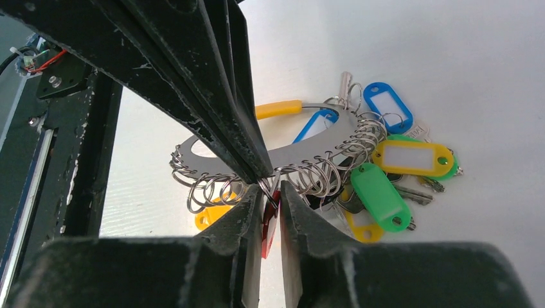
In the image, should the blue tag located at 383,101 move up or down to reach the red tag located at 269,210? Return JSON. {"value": "down"}
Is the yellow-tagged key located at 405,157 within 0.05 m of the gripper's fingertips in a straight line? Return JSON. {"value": false}
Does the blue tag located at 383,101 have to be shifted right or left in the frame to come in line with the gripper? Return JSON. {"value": "left"}
